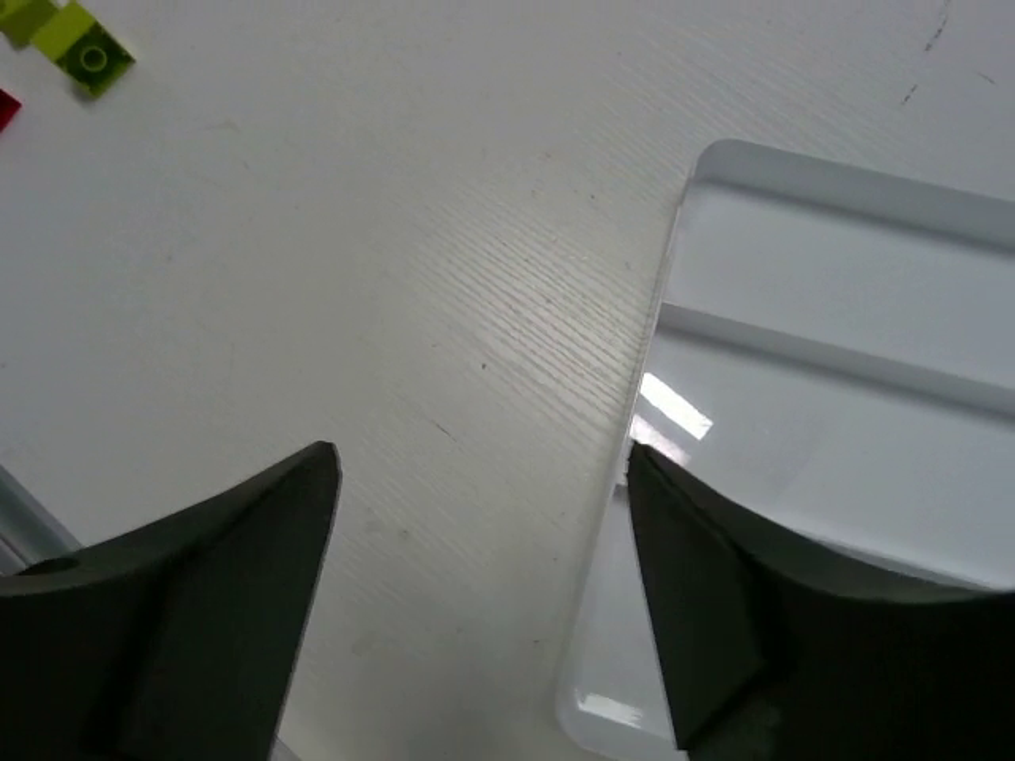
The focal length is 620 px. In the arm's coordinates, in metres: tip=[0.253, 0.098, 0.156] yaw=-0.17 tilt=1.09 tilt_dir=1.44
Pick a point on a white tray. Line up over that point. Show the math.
White tray: at (830, 376)
Going straight down, the gripper lands at: (515, 487)
Gap right in the picture ≈ 0.145 m
Gap up in the picture ≈ 0.051 m
Picture right, in the arm's axes = (cos(yaw), sin(yaw)) = (cos(-0.17), sin(-0.17)) = (0.986, -0.169)
Picture up, in the arm's axes = (-sin(yaw), cos(yaw)) = (0.169, 0.986)
Move = gap right × picture right + gap up × picture up = 0.145 × (0.986, -0.169) + 0.051 × (0.169, 0.986) = (0.152, 0.026) m
New position = tip + move = (0.253, 0.098) + (0.152, 0.026) = (0.405, 0.124) m
Length of the move = √(0.152² + 0.026²) = 0.154 m
Lined up before moving (within 0.02 m)? 0.154 ≥ 0.02, so no
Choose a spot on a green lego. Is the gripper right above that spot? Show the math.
Green lego: at (72, 40)
Going straight down, the gripper lands at: (515, 487)
Gap right in the picture ≈ -0.225 m
Gap up in the picture ≈ 0.220 m
Picture right, in the arm's axes = (cos(yaw), sin(yaw)) = (cos(-0.17), sin(-0.17)) = (0.986, -0.169)
Picture up, in the arm's axes = (-sin(yaw), cos(yaw)) = (0.169, 0.986)
Move = gap right × picture right + gap up × picture up = -0.225 × (0.986, -0.169) + 0.220 × (0.169, 0.986) = (-0.185, 0.255) m
New position = tip + move = (0.253, 0.098) + (-0.185, 0.255) = (0.068, 0.353) m
Length of the move = √((-0.185)² + 0.255²) = 0.315 m
Lined up (within 0.02 m)? 0.315 ≥ 0.02, so no
